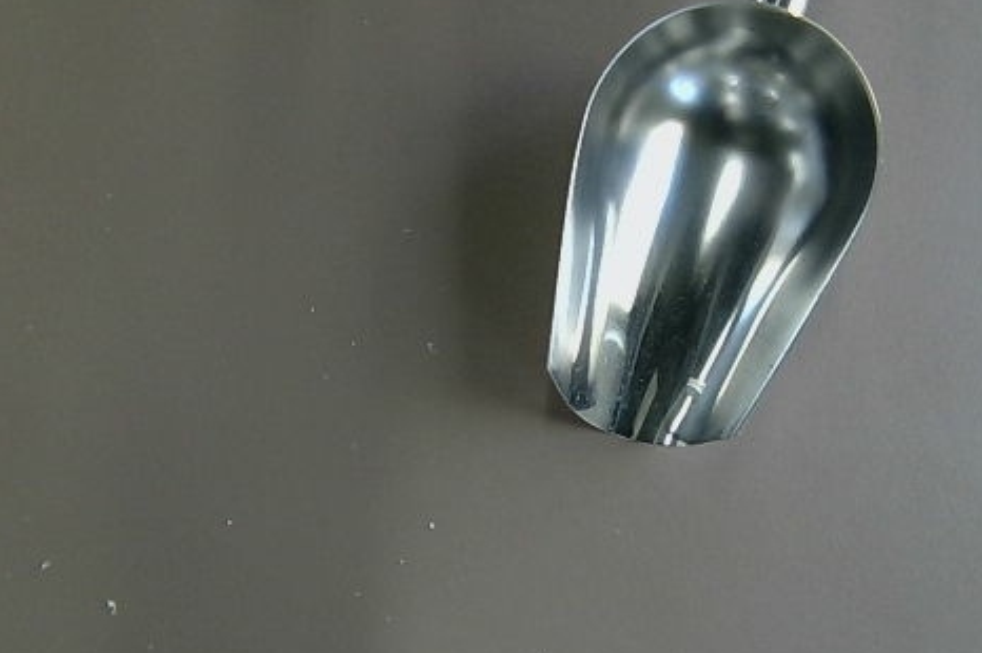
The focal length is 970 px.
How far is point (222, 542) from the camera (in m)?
0.339
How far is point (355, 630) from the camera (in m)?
0.339
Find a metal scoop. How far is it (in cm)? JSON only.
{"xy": [728, 148], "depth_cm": 33.7}
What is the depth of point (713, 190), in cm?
34.0
